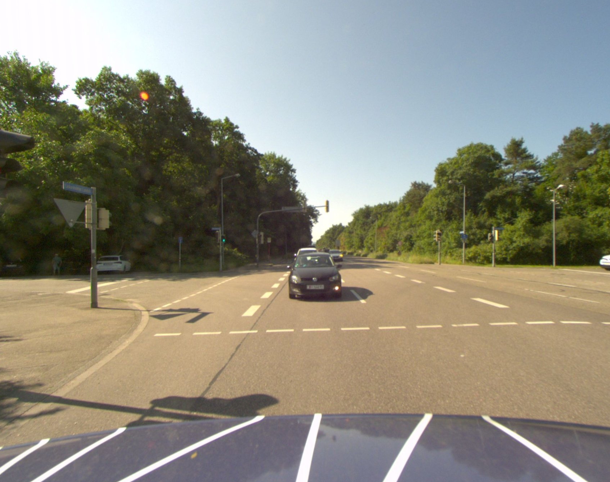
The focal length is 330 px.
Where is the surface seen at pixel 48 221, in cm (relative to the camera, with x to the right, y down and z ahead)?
(-1678, -123, 2227)

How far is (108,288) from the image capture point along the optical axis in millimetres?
15331

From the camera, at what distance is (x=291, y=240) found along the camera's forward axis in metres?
73.8

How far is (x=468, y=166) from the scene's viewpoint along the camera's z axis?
47997 millimetres

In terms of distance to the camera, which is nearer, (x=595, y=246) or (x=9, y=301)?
(x=9, y=301)

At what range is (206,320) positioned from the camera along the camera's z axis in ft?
26.3

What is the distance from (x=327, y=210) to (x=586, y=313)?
25.5 m

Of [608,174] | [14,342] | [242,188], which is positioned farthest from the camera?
[242,188]

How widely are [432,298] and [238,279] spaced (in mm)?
11243

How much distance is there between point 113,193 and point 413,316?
2583 centimetres

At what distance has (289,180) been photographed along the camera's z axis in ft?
183

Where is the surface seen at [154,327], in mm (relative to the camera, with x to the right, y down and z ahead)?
(-3381, 1979, 7499)

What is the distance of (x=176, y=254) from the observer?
103ft

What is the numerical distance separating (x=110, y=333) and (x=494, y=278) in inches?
714

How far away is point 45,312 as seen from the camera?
1001cm

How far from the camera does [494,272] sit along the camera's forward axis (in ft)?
72.4

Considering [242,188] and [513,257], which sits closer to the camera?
[513,257]

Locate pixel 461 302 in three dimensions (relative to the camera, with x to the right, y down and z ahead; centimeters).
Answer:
(451, 178, 916)

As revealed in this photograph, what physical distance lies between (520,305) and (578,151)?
4259 cm

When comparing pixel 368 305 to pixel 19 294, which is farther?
pixel 19 294

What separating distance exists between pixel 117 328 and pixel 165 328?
3.63ft

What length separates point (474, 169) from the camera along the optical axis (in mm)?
40747

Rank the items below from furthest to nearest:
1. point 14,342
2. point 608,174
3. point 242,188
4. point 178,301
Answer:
point 242,188
point 608,174
point 178,301
point 14,342
